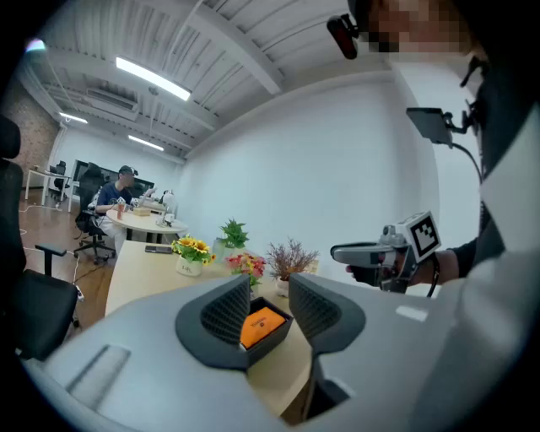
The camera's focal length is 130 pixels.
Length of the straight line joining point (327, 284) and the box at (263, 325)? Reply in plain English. The real-world distance between point (327, 284) and the box at (263, 325) is approximately 31.5 centimeters.
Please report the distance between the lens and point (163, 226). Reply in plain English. From the lens, point (163, 226) is about 113.1 centimeters away.
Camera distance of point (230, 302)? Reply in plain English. Point (230, 302) has a depth from the camera of 7.2 centimeters.
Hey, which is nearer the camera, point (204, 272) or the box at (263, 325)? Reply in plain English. Of the two, point (204, 272) and the box at (263, 325), the one nearest the camera is the box at (263, 325).
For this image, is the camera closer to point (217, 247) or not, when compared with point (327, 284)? no
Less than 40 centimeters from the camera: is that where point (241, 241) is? no
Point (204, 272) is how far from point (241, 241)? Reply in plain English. A straight line from point (241, 241) to point (204, 272) would be 30.5 centimeters long.
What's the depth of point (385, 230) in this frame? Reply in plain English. The distance between the lens and point (385, 230) is 20.0 centimeters.
